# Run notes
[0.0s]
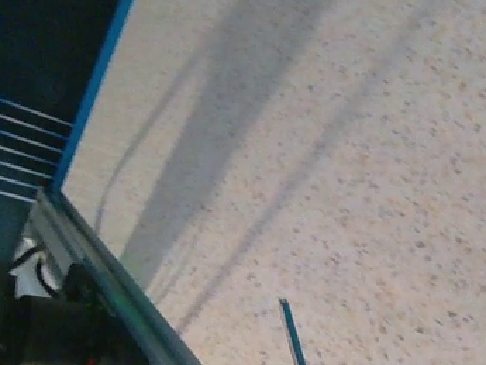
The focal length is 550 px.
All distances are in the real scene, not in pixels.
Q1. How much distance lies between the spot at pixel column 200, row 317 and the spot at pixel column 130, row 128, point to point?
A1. 25.5 cm

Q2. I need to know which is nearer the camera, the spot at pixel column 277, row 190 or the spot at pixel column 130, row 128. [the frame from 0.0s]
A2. The spot at pixel column 277, row 190

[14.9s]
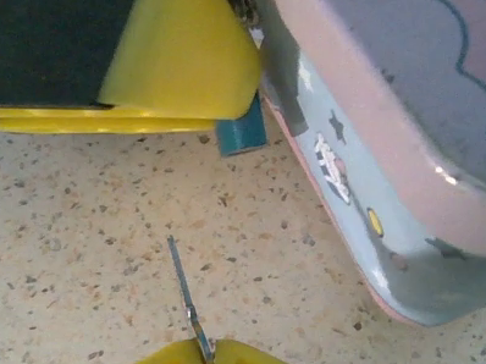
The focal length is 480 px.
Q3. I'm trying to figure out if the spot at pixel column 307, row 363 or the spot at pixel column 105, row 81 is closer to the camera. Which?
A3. The spot at pixel column 105, row 81

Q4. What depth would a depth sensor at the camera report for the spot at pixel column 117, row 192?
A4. 16.2 cm

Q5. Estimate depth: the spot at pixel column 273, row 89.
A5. 13.5 cm

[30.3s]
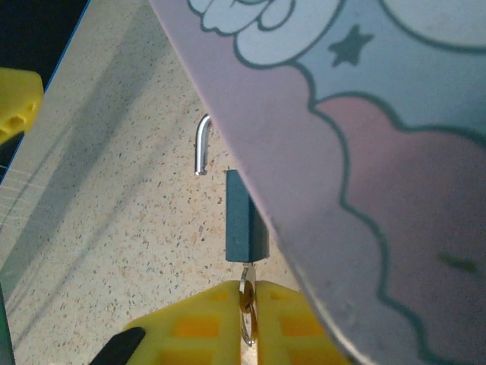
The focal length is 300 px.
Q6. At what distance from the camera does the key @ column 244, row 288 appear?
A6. 8.1 cm

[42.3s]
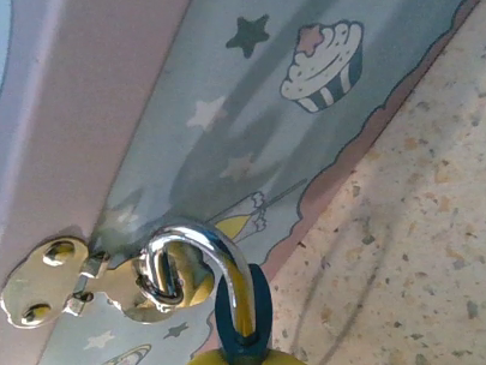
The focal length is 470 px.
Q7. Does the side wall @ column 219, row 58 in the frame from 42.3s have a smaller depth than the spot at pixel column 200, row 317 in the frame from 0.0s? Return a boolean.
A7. True

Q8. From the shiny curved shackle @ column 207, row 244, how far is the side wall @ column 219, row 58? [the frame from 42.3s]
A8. 3.2 cm

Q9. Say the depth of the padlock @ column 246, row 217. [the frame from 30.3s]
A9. 7.7 cm

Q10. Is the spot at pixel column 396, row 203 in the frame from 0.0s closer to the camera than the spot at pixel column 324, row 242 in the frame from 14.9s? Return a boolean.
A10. False

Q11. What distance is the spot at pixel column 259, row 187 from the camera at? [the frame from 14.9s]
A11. 15.4 cm

